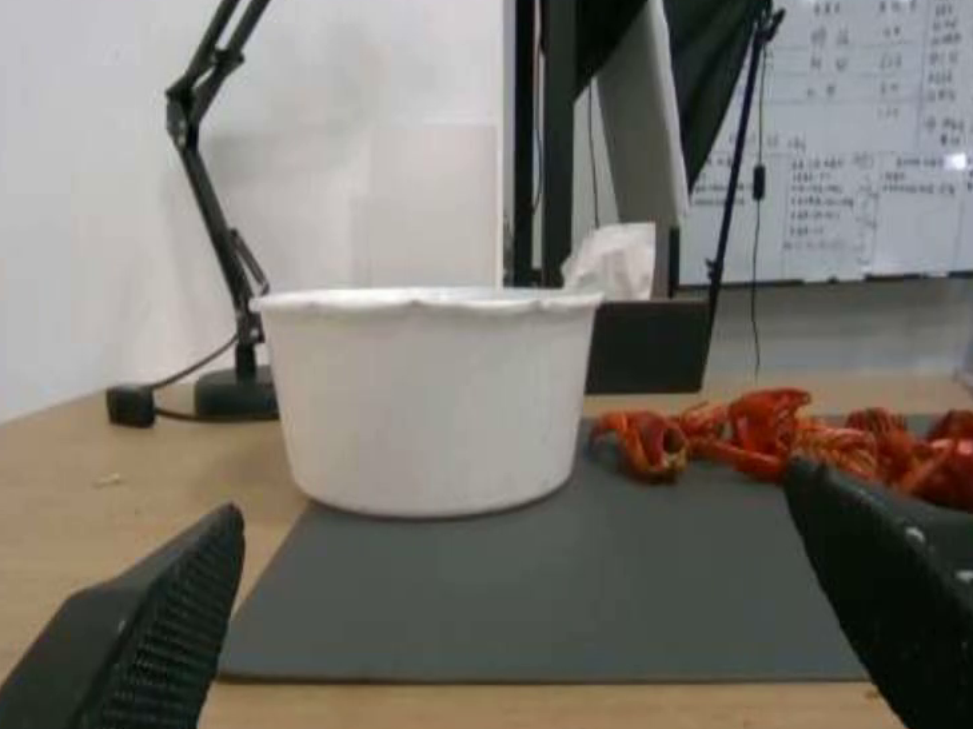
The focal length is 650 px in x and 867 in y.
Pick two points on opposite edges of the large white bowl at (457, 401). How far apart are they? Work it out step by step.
Real size ≈ 17.3 cm
Opposite edges: (279, 404), (582, 400)
Size in the image = √((582 − 279)² + (404 − 400)²) = 303 px
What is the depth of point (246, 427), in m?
0.564
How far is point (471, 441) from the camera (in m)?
0.334
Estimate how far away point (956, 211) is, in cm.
243.7
